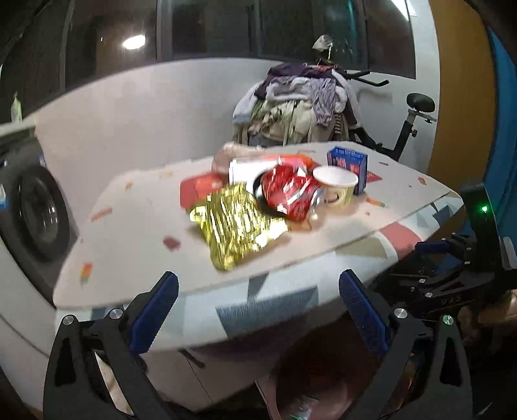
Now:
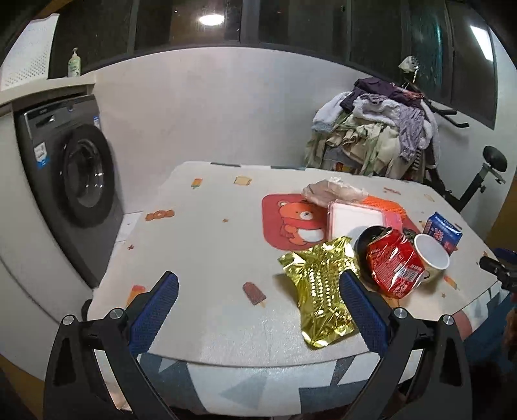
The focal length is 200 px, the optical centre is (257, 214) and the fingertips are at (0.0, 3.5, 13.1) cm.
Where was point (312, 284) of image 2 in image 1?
[213, 221]
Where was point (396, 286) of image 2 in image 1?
[295, 208]
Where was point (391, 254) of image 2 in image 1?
[285, 184]
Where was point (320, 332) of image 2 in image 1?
[226, 257]
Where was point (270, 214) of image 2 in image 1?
[186, 190]
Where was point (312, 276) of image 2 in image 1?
[212, 216]
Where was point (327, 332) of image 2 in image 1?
[232, 256]
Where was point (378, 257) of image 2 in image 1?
[270, 188]
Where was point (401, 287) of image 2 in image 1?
[300, 207]
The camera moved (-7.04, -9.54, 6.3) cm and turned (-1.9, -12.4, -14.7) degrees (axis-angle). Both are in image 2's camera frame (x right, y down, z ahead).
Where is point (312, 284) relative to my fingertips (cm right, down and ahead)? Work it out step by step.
Same point in image 1: (213, 221)
Lens distortion: too large to triangulate
Depth by eye ≈ 23.1 cm
Right of the camera ≈ 7.0 cm
Down from the camera ≈ 8.7 cm
From the fingertips = (right, down, depth) − fingertips = (7.0, 8.7, 23.1) − (0.0, 3.5, 13.1) = (7.0, 5.2, 10.0) cm
If I closed now, would that point be between the fingertips? no
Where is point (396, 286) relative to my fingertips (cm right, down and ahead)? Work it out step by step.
Same point in image 1: (295, 208)
Lens distortion: too large to triangulate
Depth by eye ≈ 21.3 cm
Right of the camera ≈ 19.3 cm
Down from the camera ≈ 9.9 cm
From the fingertips = (right, down, depth) − fingertips = (19.3, 9.9, 21.3) − (0.0, 3.5, 13.1) = (19.3, 6.4, 8.2) cm
If I closed now, would that point be between the fingertips? no
